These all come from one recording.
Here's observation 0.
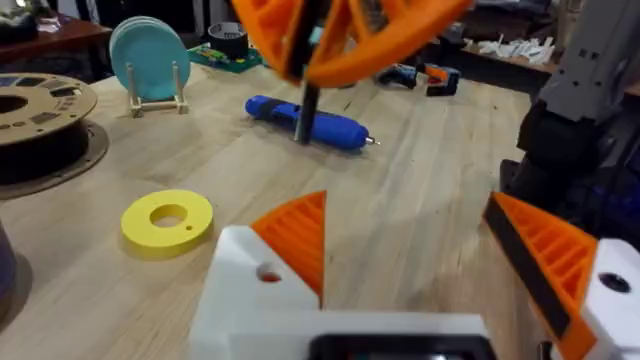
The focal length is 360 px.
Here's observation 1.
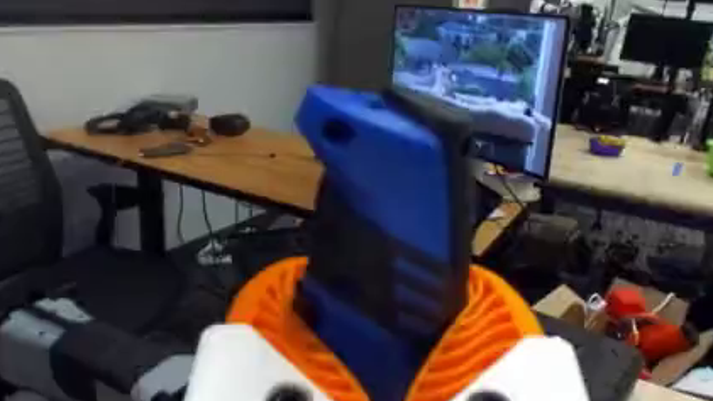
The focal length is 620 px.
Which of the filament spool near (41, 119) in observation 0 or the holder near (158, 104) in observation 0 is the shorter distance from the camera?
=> the filament spool
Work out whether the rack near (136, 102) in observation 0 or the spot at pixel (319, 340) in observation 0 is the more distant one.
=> the rack near (136, 102) in observation 0
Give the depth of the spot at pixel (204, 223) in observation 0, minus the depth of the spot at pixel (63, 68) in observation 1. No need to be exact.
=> -176 centimeters
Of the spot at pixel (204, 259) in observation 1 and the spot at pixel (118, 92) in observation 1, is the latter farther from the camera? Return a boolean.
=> false
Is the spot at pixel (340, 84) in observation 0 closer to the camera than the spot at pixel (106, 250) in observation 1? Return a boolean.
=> true
